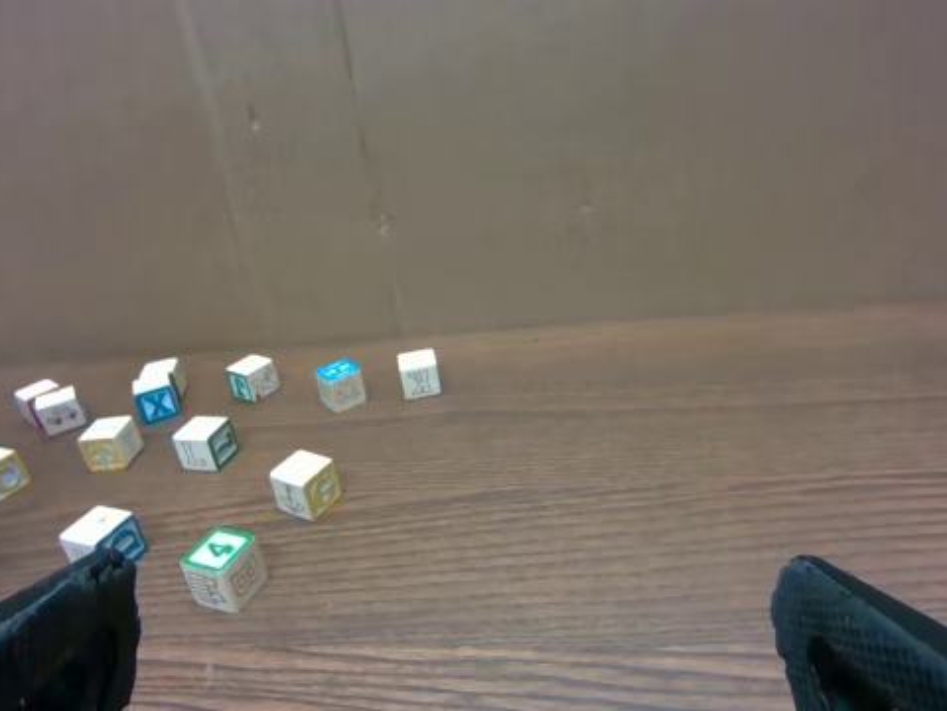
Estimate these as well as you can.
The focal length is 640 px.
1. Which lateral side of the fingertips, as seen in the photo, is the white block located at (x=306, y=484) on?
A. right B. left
B.
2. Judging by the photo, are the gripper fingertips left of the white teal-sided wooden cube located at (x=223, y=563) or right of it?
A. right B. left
A.
